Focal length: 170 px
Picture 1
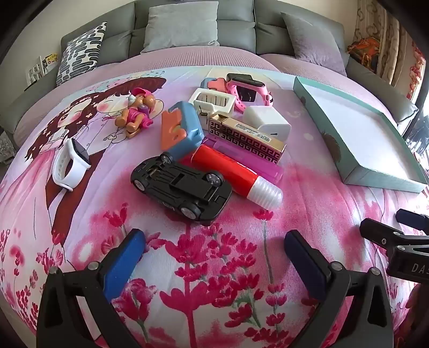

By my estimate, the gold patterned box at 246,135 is 0.144 metres from the camera.
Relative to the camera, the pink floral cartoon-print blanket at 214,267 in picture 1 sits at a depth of 0.093 metres.
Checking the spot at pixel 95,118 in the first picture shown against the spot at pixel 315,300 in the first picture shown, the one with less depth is the spot at pixel 315,300 in the first picture shown.
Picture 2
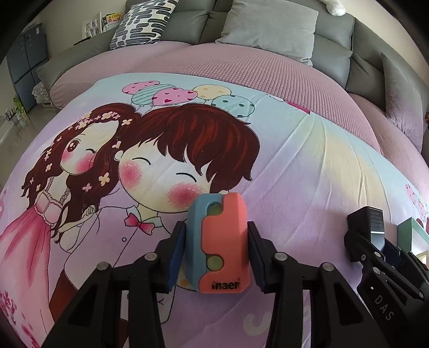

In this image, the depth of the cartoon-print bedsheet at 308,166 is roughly 0.153 metres.
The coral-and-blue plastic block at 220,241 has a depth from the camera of 0.097 metres.
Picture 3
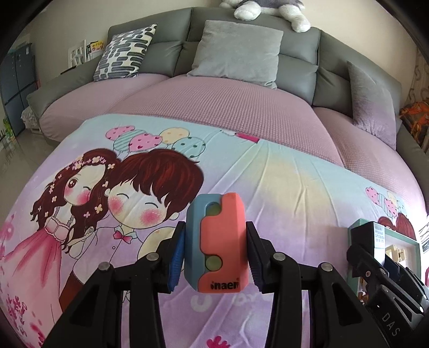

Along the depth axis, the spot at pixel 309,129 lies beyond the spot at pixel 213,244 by 0.304 metres.
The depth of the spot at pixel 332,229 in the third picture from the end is 0.108 metres.
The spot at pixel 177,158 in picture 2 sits 0.145 metres from the camera.
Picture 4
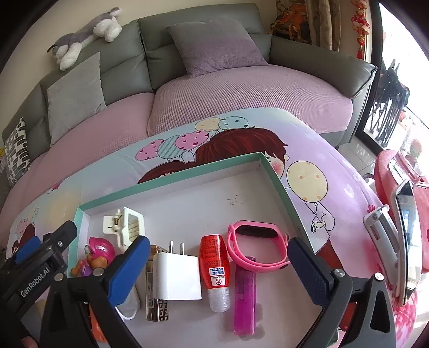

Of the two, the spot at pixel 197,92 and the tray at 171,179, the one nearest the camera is the tray at 171,179.
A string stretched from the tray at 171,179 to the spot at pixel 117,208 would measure 0.100 metres.
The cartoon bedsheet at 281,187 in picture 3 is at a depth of 0.236 metres.
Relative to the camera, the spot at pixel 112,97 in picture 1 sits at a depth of 0.229 metres.
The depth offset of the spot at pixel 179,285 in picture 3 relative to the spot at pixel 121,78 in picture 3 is -0.508 metres.
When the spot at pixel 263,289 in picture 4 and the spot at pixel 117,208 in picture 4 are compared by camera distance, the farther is the spot at pixel 117,208 in picture 4.
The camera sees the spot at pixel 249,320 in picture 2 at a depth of 0.084 metres.
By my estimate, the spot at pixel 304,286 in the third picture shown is 0.061 metres from the camera.
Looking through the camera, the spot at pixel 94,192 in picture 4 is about 0.242 metres away.
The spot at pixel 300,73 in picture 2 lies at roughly 0.349 metres from the camera.
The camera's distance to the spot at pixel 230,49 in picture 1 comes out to 0.551 metres.
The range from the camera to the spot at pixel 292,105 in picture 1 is 0.219 metres.
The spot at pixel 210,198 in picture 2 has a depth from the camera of 0.112 metres.
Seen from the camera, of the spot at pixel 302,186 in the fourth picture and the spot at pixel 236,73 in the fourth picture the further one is the spot at pixel 236,73 in the fourth picture.
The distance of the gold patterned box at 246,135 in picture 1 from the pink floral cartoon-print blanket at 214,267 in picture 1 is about 0.113 metres.
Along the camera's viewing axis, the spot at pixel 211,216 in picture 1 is 0.097 metres out.
